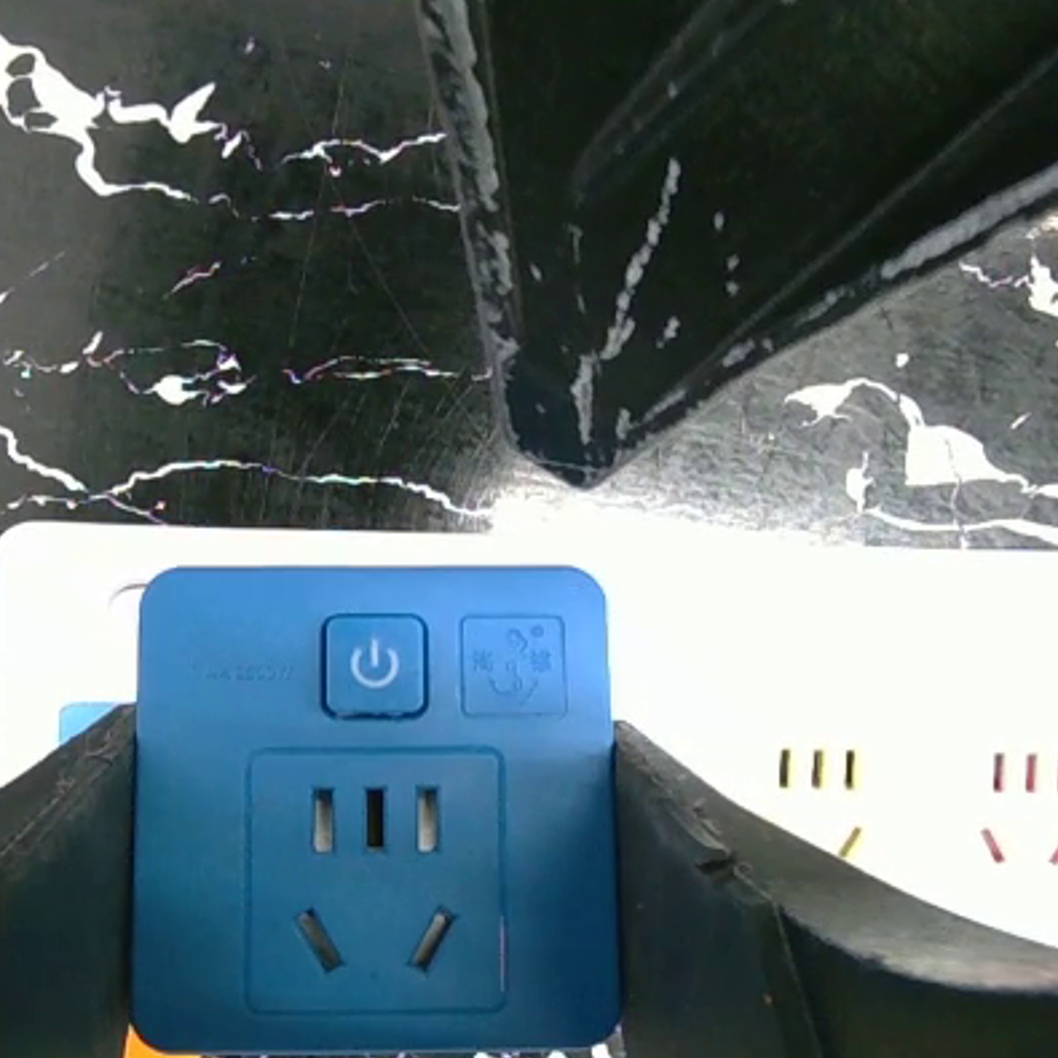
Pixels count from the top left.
After rotating the image a quarter turn to the left, would the long white plastic power strip sit above or below the blue plug? Answer: above
Suppose a light puff of air blows the long white plastic power strip slightly toward the camera's left. Do the long white plastic power strip and the blue plug end up closer together or further apart? Answer: closer together
Suppose a cable pulls the blue plug and the long white plastic power strip toward the lens at the same speed. Does the blue plug arrive first? Answer: yes
